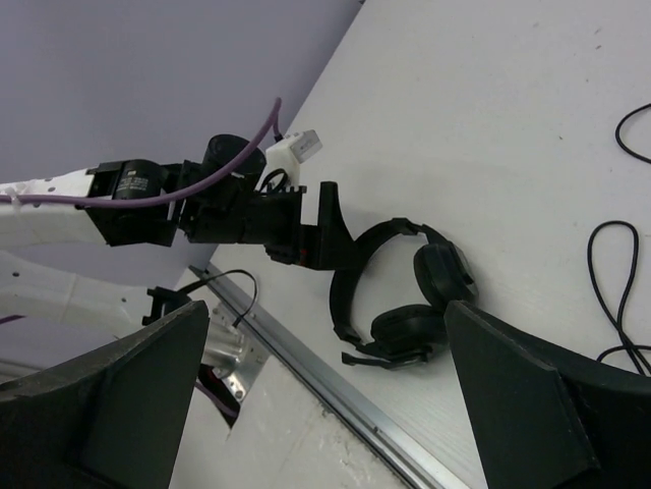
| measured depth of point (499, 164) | 478 millimetres |
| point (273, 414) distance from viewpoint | 541 millimetres |
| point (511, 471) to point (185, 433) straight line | 672 millimetres |
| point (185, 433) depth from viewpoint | 654 millimetres |
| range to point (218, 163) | 363 millimetres |
